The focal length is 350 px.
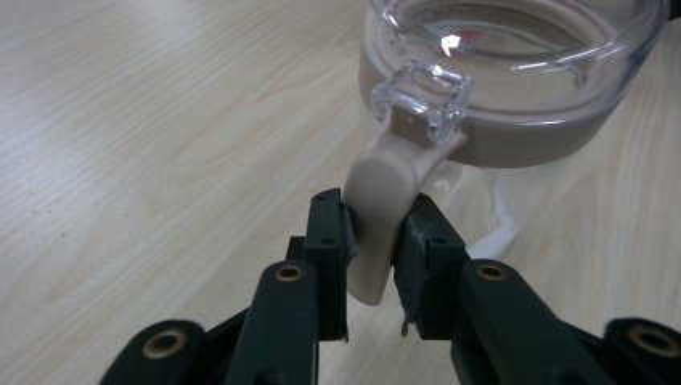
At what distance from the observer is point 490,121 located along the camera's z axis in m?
0.079

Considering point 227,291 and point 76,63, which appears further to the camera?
point 76,63

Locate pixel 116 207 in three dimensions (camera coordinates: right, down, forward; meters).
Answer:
(-0.122, 0.008, 0.188)

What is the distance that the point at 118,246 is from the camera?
0.174m

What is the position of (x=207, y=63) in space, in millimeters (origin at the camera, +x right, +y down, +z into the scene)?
(-103, -100, 268)

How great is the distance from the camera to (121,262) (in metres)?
0.169

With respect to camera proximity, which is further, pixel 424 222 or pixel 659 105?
pixel 659 105

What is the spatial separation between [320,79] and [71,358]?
0.210 meters

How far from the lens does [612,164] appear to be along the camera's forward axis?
7.79 inches

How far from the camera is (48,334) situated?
0.149m

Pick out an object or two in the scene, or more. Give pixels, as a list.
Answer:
- clear clasp [421, 97]

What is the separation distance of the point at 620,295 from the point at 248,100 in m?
0.234

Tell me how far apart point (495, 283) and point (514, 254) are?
0.372 ft

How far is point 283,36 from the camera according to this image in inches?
11.38

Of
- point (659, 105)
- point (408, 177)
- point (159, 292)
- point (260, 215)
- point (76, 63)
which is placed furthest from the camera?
point (76, 63)

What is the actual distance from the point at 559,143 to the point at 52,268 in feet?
0.713

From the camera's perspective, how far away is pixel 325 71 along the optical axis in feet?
0.846

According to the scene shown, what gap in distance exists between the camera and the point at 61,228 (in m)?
0.181
